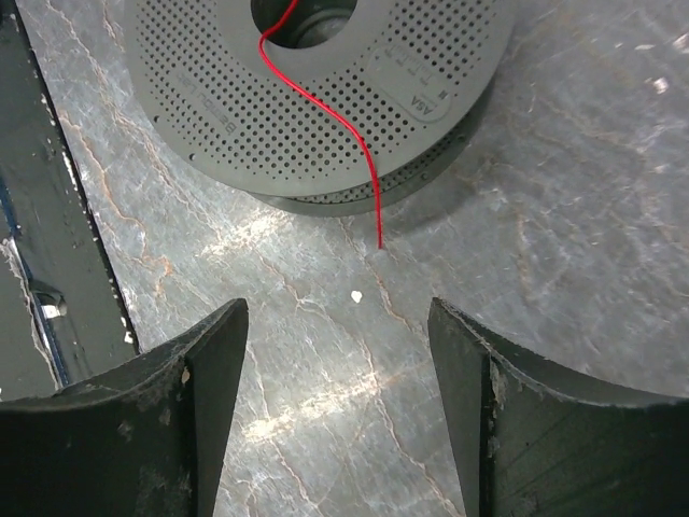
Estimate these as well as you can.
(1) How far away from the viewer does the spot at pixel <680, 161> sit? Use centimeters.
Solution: 22.3 centimeters
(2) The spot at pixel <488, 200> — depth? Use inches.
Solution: 9.5 inches
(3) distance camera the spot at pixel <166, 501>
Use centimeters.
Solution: 8.2 centimeters
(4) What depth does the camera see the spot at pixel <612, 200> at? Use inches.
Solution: 9.0 inches
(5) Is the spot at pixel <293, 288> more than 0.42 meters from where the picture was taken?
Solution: No
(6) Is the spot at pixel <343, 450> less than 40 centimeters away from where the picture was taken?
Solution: Yes
